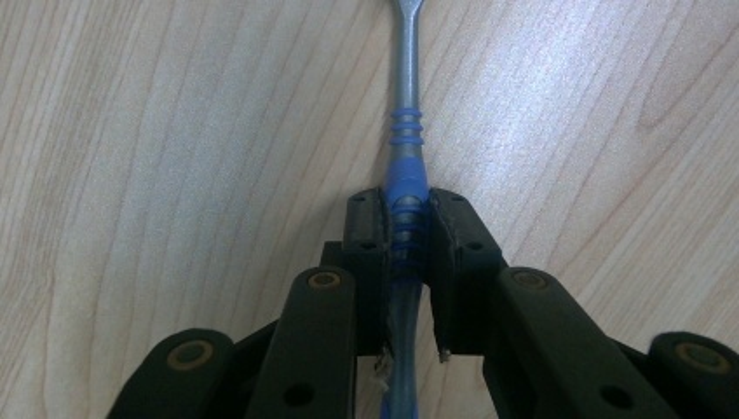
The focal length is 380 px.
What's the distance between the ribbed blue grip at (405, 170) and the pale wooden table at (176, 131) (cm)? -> They're about 6.3 centimetres apart.
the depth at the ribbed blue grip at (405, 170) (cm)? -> Roughly 8.6 centimetres from the viewpoint.
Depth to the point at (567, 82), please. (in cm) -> Depth: 10.0 centimetres.
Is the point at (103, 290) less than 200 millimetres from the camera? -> Yes.
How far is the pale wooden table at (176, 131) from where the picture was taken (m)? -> Roughly 0.101 metres.
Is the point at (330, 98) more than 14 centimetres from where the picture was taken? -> No.
